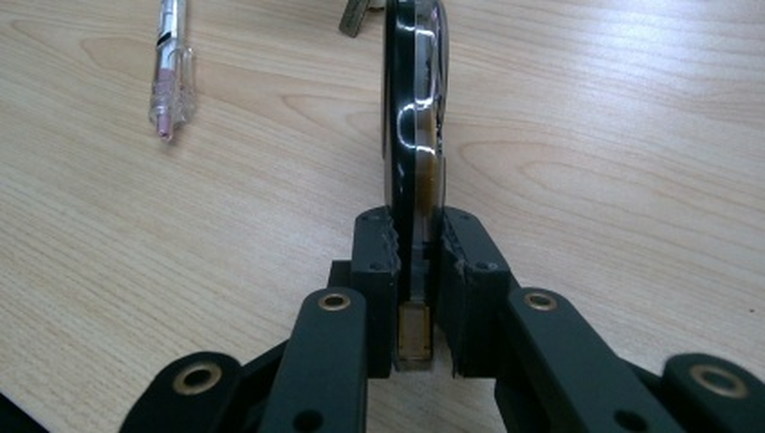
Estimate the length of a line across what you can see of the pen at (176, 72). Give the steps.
Real size ≈ 1.6 cm
Edges: (154, 72), (193, 72)
Size in pixels = 193 - 154 = 39 px
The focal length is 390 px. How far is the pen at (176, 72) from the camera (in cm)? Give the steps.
Distance from the camera = focal length · real size / size in pixels = 390 · 1.6 / 39 = 16.0 cm
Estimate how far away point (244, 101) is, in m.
0.16
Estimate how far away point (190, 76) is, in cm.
17.1
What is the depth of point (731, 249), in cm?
10.8
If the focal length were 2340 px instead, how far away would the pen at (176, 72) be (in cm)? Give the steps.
Distance from the camera = focal length · real size / size in pixels = 2340 · 1.6 / 39 = 96.0 cm
